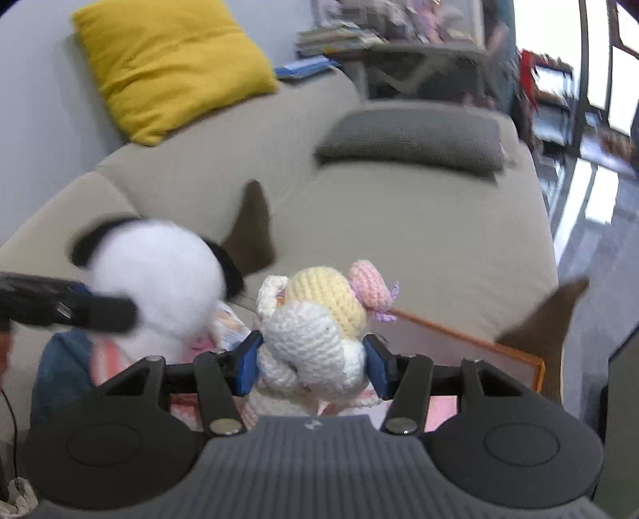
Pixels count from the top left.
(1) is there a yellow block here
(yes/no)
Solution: no
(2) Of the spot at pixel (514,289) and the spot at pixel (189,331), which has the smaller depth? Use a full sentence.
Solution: Of the two, the spot at pixel (514,289) and the spot at pixel (189,331), the one nearest the camera is the spot at pixel (189,331).
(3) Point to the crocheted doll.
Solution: (316,323)
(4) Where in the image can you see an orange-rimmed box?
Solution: (479,343)
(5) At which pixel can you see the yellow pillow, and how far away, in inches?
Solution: (168,68), 17.7 inches
